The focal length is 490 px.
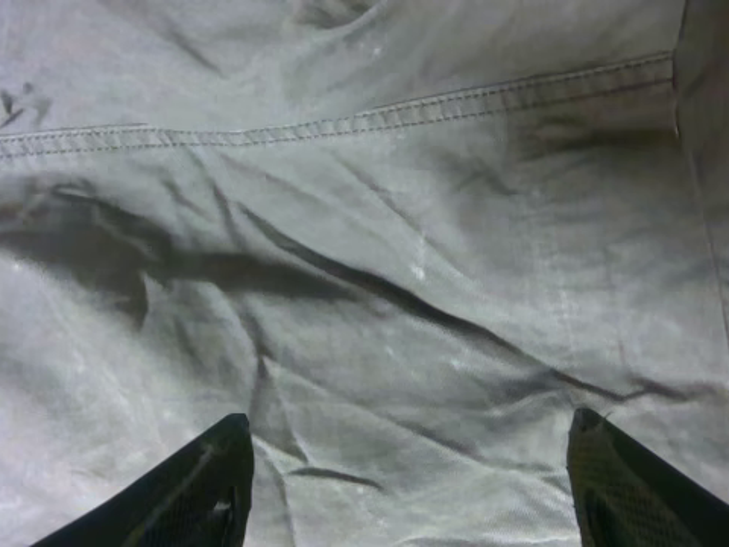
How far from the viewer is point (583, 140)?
7.18 inches

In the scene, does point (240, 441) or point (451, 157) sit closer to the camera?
point (240, 441)

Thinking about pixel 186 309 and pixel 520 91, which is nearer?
pixel 520 91

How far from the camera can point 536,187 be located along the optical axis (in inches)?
7.42

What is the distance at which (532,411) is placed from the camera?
195 millimetres

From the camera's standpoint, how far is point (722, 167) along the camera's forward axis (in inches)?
6.79

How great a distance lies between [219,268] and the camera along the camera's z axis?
224 mm

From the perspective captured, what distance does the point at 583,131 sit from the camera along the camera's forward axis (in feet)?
0.598

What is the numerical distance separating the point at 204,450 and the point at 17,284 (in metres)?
0.222

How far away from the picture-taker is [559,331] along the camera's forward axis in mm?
190

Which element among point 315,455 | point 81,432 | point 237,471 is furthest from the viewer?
point 81,432

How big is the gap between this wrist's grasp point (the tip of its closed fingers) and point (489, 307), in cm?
11.3

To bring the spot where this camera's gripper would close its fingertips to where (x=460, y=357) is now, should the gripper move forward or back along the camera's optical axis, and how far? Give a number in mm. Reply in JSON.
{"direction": "forward", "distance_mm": 107}

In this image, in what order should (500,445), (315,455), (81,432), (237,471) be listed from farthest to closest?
(81,432) → (315,455) → (500,445) → (237,471)

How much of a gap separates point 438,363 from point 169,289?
0.412ft

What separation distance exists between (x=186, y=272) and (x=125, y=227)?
36mm

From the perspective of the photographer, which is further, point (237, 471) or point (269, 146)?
point (269, 146)

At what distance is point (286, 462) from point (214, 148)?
142 mm

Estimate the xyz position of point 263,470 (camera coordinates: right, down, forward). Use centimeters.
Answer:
(-4.5, 8.8, 22.6)

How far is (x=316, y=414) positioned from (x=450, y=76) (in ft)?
0.498

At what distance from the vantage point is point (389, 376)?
0.209m

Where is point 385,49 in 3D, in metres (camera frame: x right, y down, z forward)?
(0.009, -0.090, 0.197)

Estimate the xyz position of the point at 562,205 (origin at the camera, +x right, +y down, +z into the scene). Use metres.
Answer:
(0.078, -0.026, 0.187)

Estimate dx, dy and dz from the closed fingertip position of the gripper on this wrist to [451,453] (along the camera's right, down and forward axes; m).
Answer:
(0.029, 0.041, 0.109)

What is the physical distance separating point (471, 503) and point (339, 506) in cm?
5.8

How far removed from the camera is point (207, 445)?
0.267ft

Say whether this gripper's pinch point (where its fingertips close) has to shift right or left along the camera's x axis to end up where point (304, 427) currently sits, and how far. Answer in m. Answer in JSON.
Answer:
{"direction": "left", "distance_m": 0.034}
